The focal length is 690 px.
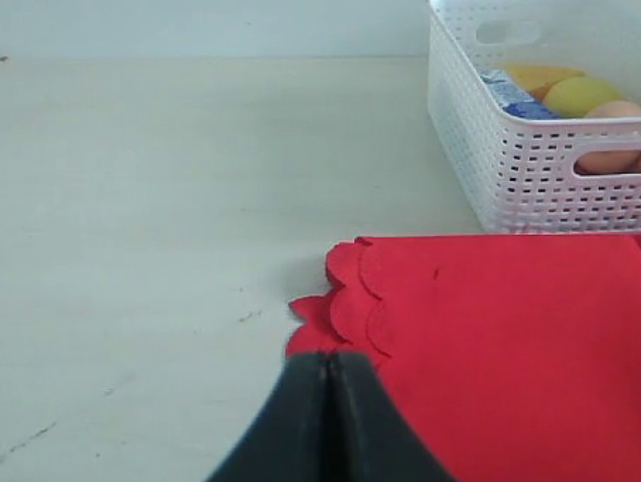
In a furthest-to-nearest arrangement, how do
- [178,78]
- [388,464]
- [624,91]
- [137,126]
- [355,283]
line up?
[178,78] > [137,126] > [624,91] > [355,283] > [388,464]

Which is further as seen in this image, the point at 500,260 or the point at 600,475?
the point at 500,260

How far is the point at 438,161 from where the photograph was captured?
506mm

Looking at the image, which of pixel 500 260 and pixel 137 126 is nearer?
pixel 500 260

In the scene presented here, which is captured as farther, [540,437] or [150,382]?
[150,382]

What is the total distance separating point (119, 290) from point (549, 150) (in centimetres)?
25.3

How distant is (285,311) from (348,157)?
169 millimetres

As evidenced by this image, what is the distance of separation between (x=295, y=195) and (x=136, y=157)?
129 millimetres

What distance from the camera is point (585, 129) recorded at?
0.373 m

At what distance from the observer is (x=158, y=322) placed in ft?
1.229

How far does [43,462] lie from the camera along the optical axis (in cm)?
30.8

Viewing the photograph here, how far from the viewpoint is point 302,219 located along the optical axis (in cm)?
44.9

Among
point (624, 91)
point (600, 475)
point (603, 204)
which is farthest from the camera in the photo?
point (624, 91)

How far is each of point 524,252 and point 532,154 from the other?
0.058 m

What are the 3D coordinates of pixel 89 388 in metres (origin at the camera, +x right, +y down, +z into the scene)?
(-0.111, 0.071, 0.340)

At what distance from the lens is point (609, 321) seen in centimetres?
36.7

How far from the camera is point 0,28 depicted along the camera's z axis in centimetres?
63.1

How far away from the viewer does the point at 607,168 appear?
40.3 cm

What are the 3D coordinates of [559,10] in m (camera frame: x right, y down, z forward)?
(0.191, -0.184, 0.551)

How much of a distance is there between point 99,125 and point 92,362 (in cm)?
25.5

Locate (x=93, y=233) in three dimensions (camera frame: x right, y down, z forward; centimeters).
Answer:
(-14.1, -0.5, 43.6)

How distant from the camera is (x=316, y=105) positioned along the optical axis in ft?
1.903

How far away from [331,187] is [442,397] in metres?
0.193
